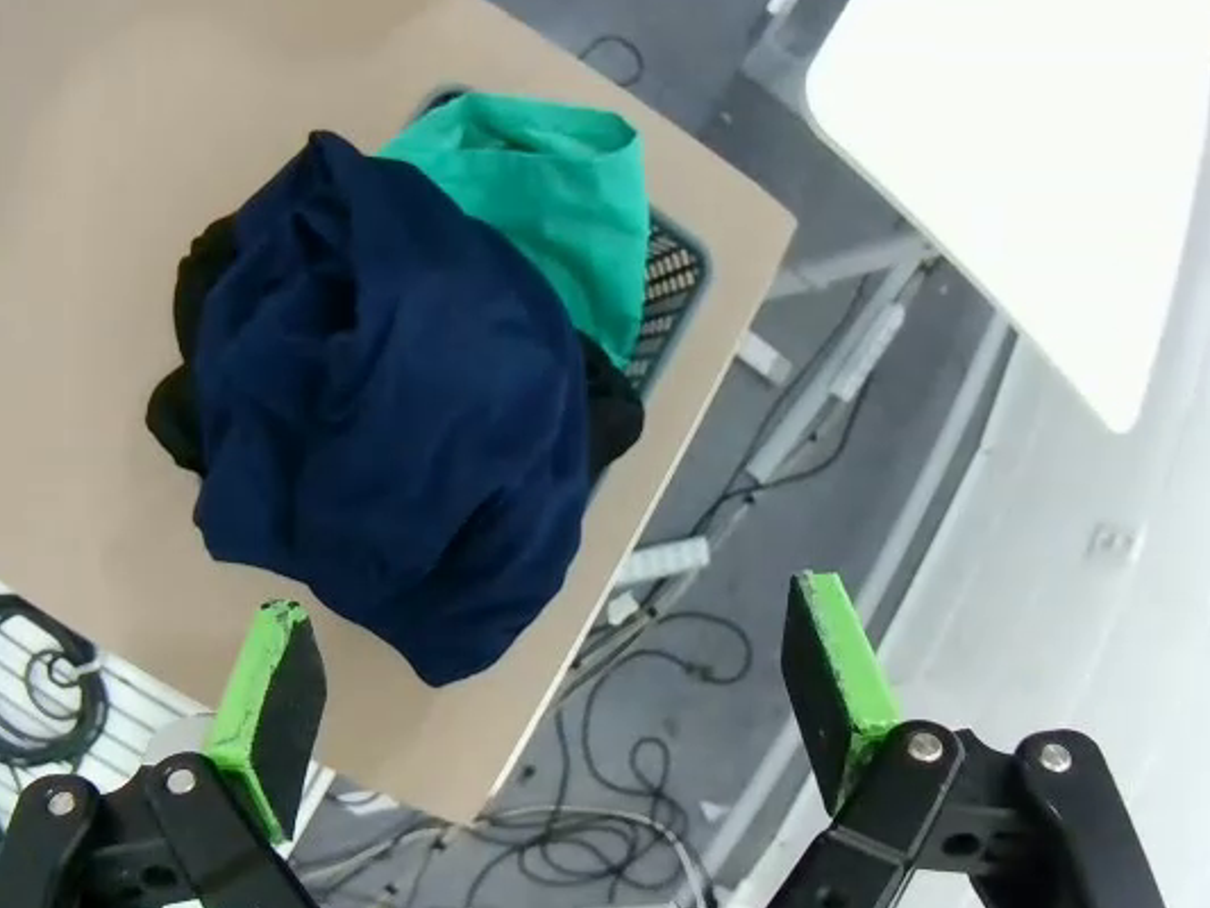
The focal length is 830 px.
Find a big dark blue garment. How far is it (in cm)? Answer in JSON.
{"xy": [393, 393], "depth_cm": 34.6}
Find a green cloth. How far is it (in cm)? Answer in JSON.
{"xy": [550, 173], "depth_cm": 48.4}
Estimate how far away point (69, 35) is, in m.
0.52
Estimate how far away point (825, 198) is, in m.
1.75
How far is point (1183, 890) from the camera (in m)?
0.79
